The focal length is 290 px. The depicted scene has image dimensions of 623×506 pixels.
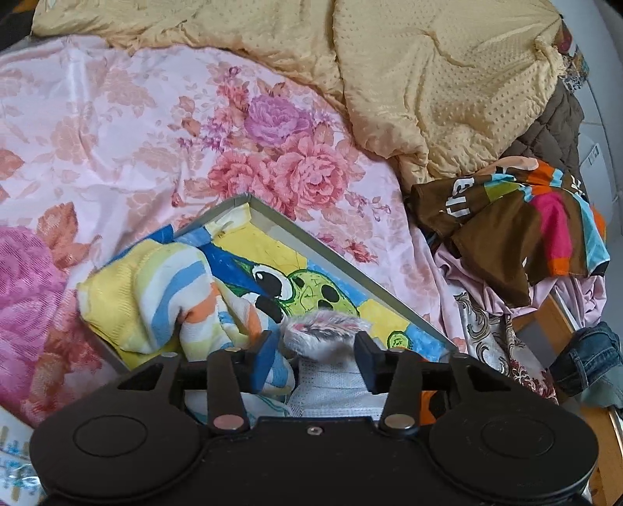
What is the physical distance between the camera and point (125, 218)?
197 millimetres

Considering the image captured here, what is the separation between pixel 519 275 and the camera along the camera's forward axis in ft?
1.382

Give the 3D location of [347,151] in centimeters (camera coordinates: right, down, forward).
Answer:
(6.1, -22.5, 52.5)

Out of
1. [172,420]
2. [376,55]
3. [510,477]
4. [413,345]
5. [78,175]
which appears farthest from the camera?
[376,55]

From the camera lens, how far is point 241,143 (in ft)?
1.338

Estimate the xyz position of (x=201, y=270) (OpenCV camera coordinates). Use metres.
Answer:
(-0.071, 0.001, 0.172)

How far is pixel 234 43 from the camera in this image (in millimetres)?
414

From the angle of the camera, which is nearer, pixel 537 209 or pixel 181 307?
pixel 181 307

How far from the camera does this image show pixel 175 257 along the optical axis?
0.539 feet

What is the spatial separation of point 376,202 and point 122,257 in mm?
449

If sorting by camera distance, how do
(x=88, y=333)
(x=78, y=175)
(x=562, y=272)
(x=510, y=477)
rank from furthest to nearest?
(x=562, y=272), (x=78, y=175), (x=88, y=333), (x=510, y=477)

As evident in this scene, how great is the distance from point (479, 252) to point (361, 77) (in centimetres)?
43.1

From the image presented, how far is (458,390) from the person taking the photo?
0.072 metres

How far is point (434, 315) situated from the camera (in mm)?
420

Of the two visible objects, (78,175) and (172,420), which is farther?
(78,175)

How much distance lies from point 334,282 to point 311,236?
62 mm

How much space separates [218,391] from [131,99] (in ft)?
1.339

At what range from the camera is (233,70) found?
0.415 metres

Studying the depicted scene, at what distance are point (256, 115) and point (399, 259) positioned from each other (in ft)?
1.126

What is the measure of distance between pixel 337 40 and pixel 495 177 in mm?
471

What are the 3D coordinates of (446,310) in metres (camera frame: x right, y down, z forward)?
(0.209, 0.066, 0.428)

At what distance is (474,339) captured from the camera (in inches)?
16.27

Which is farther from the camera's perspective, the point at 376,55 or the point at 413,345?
the point at 376,55
